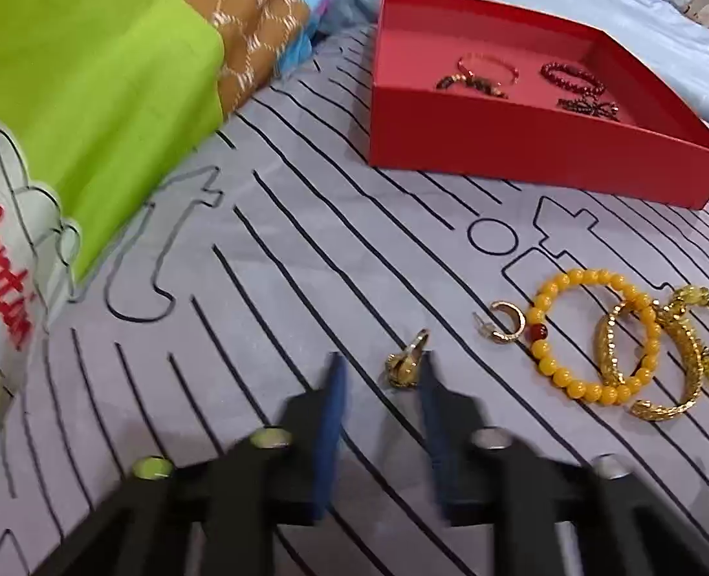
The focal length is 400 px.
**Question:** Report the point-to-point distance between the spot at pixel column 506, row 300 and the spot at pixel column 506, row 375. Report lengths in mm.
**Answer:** approximately 34 mm

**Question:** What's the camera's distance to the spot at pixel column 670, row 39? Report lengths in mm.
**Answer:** approximately 427 mm

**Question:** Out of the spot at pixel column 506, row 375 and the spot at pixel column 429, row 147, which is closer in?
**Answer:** the spot at pixel column 506, row 375

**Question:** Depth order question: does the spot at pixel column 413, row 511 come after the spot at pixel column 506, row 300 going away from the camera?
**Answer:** no

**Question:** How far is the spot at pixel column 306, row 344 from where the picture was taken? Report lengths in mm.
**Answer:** approximately 144 mm

